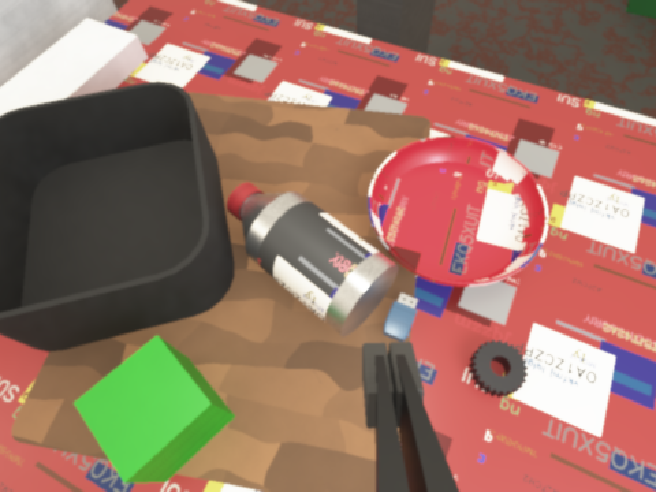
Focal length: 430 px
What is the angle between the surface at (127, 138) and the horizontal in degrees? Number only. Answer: 90
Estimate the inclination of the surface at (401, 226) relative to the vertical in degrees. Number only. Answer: 90
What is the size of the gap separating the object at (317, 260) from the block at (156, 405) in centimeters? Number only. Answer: 8.2
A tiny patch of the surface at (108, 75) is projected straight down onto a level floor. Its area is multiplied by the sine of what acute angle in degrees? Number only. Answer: 0
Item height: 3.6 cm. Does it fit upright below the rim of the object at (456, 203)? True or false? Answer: False
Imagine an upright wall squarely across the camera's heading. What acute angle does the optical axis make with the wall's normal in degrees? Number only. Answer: 61
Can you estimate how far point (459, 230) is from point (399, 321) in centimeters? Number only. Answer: 10.0
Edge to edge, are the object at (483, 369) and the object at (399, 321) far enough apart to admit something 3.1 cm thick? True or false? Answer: True
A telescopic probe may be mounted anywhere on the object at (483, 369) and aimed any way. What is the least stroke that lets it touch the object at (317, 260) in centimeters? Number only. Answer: 7.7
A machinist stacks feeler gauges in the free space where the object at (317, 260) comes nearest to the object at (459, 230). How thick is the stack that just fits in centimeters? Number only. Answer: 1.1
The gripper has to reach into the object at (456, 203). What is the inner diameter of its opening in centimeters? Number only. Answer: 14.2
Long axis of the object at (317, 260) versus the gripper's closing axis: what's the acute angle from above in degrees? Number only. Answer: 43
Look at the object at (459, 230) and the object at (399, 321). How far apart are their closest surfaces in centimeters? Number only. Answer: 1.7
